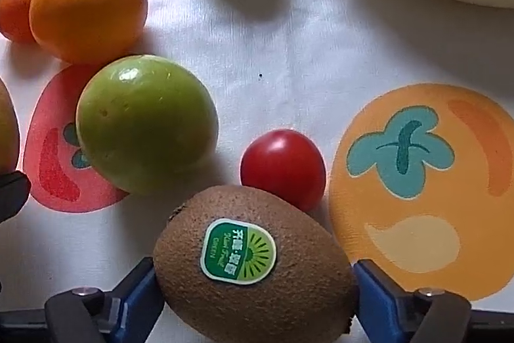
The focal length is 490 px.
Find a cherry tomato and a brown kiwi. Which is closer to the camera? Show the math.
Cherry tomato: pixel (281, 161), depth: about 17.5 cm
Brown kiwi: pixel (293, 304), depth: about 11.8 cm
Compare the depths: 11.8 < 17.5
Closer: brown kiwi
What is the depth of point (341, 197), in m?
0.191
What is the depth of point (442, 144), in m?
0.196
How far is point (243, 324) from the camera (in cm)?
11.9
